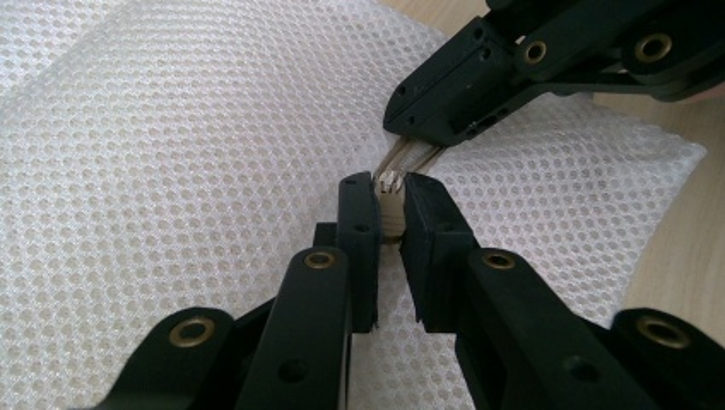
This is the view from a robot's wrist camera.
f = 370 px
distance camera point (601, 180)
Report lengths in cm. I'd estimate 12 centimeters.
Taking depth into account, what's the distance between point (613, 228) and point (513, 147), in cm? My estimate is 4 centimeters.
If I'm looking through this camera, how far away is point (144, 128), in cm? Maybe 12 centimeters.
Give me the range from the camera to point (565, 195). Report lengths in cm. Roughly 12 centimeters from the viewpoint.
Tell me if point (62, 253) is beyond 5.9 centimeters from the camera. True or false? True.
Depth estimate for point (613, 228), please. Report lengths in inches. Approximately 5 inches.
